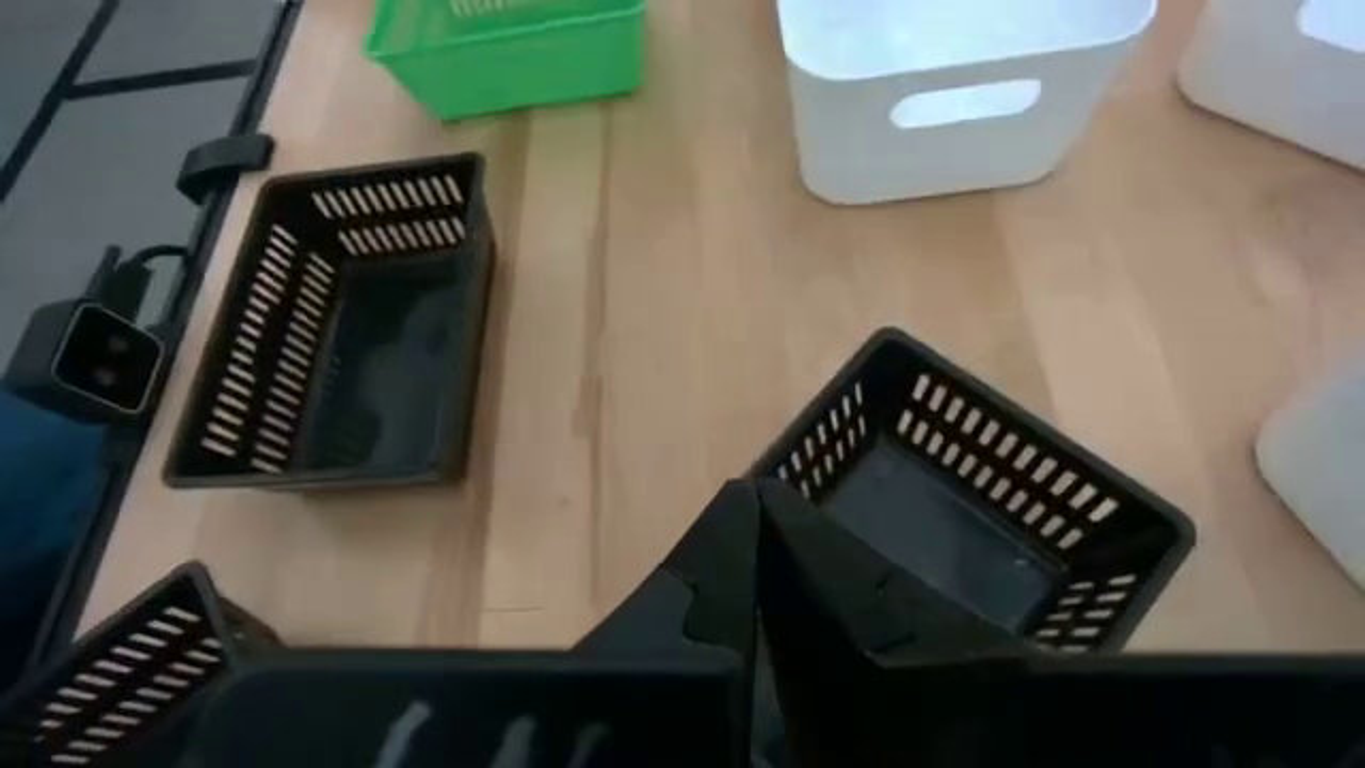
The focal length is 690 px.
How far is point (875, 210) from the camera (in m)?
0.323
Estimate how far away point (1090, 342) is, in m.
0.277
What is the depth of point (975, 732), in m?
0.041
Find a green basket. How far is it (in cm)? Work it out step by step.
Position in the image: (485, 56)
Endpoints: (374, 59), (640, 59)
Apparent size = 640 - 374 = 266 px
Actual size ~ 13.6 cm
Distance = focal length * actual size / apparent size = 690 * 13.6 / 266 = 35.3 cm
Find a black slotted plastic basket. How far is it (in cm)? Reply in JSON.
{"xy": [984, 502], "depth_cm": 25.1}
